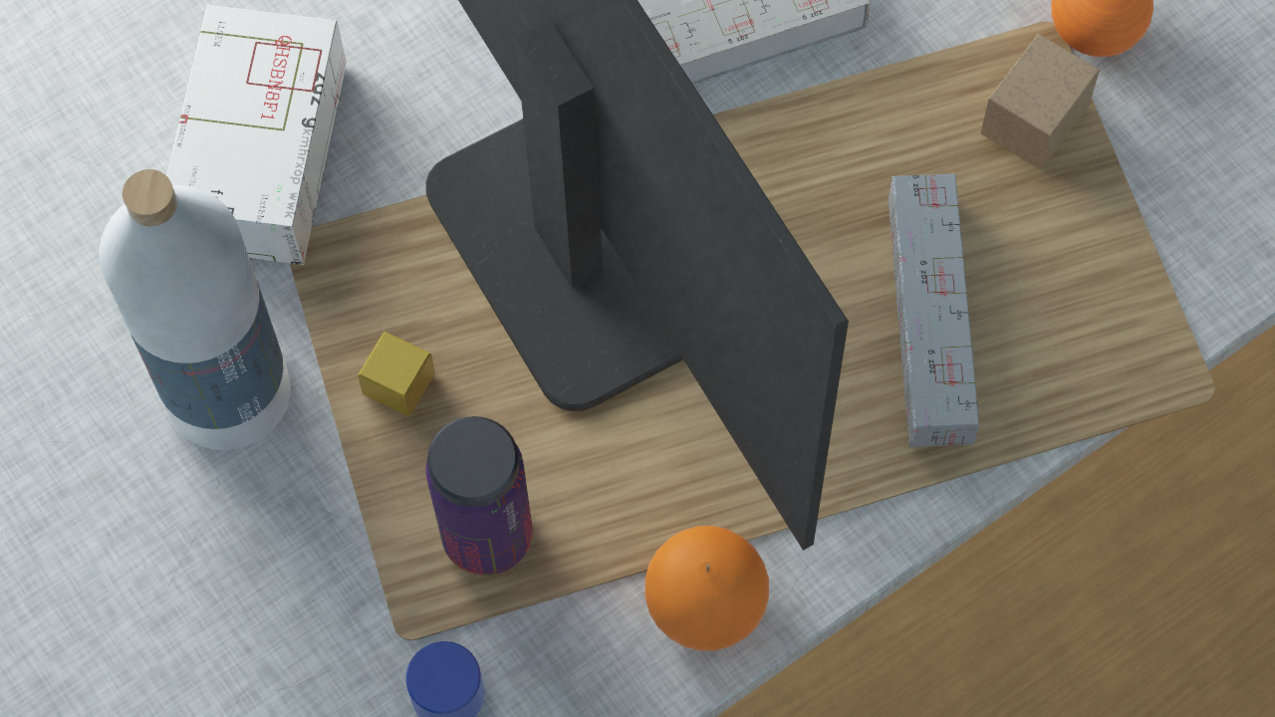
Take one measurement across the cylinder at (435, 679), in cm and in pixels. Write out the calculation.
Real size: about 4.9 cm
Edge pixels: (405, 679), (481, 679)
Apparent size = 481 - 405 = 76 px
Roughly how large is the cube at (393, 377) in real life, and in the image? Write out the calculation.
Real size: about 4.6 cm
Edge pixels: (381, 403), (411, 344)
Apparent size = sqrt((411 - 381)^2 + (403 - 344)^2) = 66 px
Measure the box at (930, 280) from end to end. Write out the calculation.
Real size: about 19.5 cm
Edge pixels: (922, 175), (944, 445)
Apparent size = sqrt((944 - 922)^2 + (445 - 175)^2) = 271 px
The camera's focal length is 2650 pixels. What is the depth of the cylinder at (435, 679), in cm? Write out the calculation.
Distance from the camera = focal length * real size / apparent size = 2650 * 4.9 / 76 = 170.9 cm
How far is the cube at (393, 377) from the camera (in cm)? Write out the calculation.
Distance from the camera = focal length * real size / apparent size = 2650 * 4.6 / 66 = 184.7 cm
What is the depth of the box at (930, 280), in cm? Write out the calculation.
Distance from the camera = focal length * real size / apparent size = 2650 * 19.5 / 271 = 190.7 cm
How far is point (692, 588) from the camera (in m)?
1.715
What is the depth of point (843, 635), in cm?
259.9
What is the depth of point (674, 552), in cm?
173.0
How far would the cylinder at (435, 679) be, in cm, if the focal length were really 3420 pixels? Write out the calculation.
Distance from the camera = focal length * real size / apparent size = 3420 * 4.9 / 76 = 220.5 cm
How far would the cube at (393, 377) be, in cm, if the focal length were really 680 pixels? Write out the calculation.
Distance from the camera = focal length * real size / apparent size = 680 * 4.6 / 66 = 47.4 cm
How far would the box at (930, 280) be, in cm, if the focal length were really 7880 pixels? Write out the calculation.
Distance from the camera = focal length * real size / apparent size = 7880 * 19.5 / 271 = 567.0 cm
